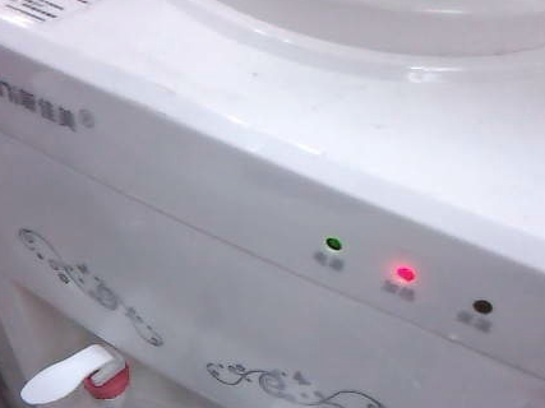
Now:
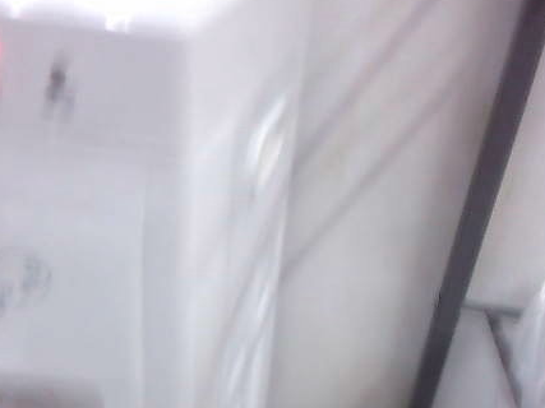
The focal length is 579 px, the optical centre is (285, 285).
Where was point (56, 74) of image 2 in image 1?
[482, 304]
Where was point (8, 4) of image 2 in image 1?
[459, 244]
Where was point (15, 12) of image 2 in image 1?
[464, 252]
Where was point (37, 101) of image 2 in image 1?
[448, 316]
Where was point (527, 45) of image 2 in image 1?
out of view
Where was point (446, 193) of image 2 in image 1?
out of view
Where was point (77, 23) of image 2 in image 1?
[529, 280]
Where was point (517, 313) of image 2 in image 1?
out of view
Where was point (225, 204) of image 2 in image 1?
out of view
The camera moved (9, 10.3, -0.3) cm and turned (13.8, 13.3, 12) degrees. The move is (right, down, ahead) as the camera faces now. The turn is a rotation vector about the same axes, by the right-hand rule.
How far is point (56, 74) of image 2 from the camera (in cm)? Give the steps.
In image 1: (482, 304)
Lens distortion: small
Without the rotation = (482, 304) rotated by (-13.8, -13.3, -12) degrees = (359, 415)
Disparity in y = 415 − 74 = 341 px
Pixels from centre = 415 − 285 = 130 px
Depth = (focal length × move down − pixels from centre × move ahead) / disparity = (579 × 10.3 − 130 × (-0.3)) / 341 = (5963.7 − (-39)) / 341 = 6002.7 / 341 = 17.6 cm
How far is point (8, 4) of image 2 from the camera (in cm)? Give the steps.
In image 1: (459, 244)
Lens distortion: small
Without the rotation = (459, 244) rotated by (-13.8, -13.3, -12) degrees = (323, 362)
Disparity in y = 362 − 4 = 358 px
Pixels from centre = 362 − 285 = 77 px
Depth = (focal length × move down − pixels from centre × move ahead) / disparity = (579 × 10.3 − 77 × (-0.3)) / 358 = (5963.7 − (-23.1)) / 358 = 5986.8 / 358 = 16.7 cm
